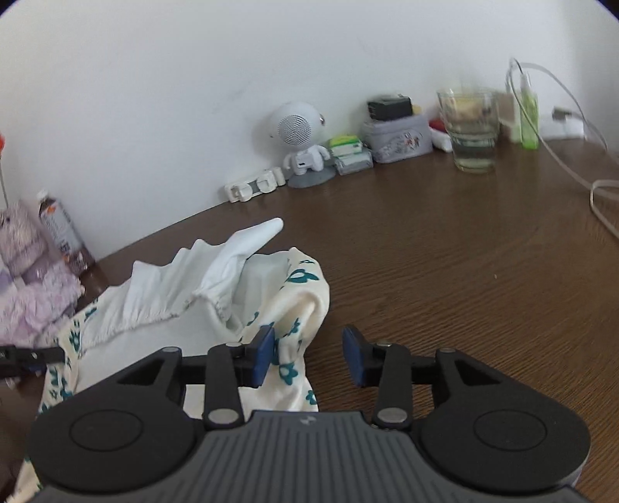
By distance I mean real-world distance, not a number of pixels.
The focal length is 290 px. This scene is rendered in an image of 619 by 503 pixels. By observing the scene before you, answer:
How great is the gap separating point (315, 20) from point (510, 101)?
345mm

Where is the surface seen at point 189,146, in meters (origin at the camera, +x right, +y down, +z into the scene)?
(-0.213, -0.205, 0.456)

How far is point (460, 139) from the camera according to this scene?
0.327 metres

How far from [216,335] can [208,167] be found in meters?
0.372

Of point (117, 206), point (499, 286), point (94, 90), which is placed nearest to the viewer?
point (499, 286)

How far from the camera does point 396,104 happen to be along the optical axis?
0.395 meters

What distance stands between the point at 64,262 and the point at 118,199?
0.693 ft

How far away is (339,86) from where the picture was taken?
427 mm

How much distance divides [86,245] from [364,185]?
597mm

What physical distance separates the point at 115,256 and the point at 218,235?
290 millimetres

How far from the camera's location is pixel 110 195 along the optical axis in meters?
0.472

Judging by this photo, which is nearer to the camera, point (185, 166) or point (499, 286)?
point (499, 286)

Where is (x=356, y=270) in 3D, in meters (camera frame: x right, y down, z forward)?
(0.041, 0.007, 0.249)

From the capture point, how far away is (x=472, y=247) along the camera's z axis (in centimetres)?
22.4

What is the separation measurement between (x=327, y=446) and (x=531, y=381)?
0.149m

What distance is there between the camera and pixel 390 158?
42.4cm

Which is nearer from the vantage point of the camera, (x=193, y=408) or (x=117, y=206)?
(x=193, y=408)

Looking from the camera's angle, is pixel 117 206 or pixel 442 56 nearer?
pixel 442 56

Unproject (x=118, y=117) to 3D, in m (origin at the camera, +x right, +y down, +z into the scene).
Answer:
(-0.350, -0.265, 0.396)

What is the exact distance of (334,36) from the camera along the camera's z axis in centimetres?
37.4

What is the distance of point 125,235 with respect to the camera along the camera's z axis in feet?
1.717

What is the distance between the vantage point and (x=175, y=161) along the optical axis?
1.527 feet

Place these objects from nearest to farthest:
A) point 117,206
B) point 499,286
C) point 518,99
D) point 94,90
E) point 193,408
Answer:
point 193,408 < point 499,286 < point 518,99 < point 94,90 < point 117,206
